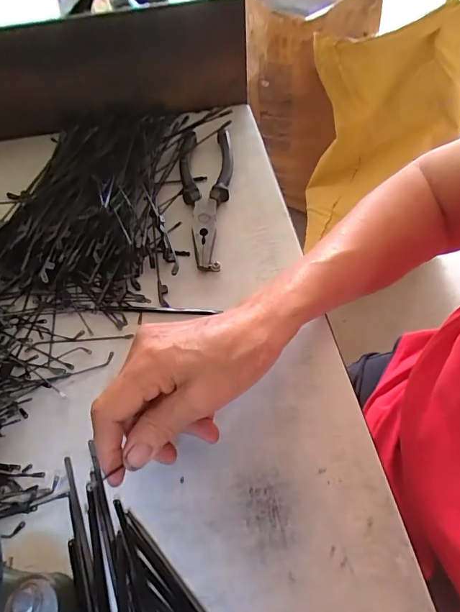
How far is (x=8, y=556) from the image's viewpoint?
264 mm

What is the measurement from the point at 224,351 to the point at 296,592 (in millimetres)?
149

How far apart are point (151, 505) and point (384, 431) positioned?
0.205m

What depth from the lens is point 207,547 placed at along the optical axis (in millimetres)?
263

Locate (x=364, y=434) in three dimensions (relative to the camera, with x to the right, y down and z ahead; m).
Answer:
(0.096, 0.091, 0.298)

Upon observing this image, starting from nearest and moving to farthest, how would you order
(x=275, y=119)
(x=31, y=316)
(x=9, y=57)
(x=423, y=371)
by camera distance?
(x=423, y=371) < (x=31, y=316) < (x=9, y=57) < (x=275, y=119)

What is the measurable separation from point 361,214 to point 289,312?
0.389 ft

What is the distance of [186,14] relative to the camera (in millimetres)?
440

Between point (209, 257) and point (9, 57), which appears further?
point (9, 57)

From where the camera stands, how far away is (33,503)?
279 mm

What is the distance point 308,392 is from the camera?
0.315 meters

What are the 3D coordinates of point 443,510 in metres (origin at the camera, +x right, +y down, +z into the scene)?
(0.132, 0.126, 0.258)

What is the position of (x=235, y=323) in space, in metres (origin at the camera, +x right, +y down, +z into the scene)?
(0.003, 0.011, 0.255)

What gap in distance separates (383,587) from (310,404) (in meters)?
0.116

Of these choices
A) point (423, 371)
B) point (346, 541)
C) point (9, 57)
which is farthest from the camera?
point (9, 57)

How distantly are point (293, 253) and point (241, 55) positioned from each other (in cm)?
27.1

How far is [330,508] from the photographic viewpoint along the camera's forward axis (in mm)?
272

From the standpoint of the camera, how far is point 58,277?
371 millimetres

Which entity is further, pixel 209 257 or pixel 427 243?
pixel 209 257

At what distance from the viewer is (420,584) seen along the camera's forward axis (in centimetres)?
24.7

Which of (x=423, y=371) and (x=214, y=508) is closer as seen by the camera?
(x=214, y=508)

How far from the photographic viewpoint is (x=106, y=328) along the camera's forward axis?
0.350m

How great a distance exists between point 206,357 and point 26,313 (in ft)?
0.651
